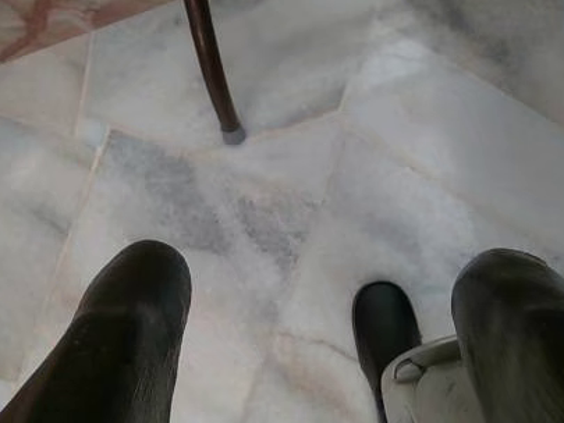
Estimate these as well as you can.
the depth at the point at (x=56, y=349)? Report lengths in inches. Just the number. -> 2.7
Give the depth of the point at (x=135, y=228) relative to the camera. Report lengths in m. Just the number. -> 0.664
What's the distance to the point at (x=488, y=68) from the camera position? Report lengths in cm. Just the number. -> 64.0
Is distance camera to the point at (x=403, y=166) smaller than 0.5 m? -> No.
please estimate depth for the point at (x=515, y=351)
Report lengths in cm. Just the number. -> 7.7
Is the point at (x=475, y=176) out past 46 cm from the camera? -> Yes.
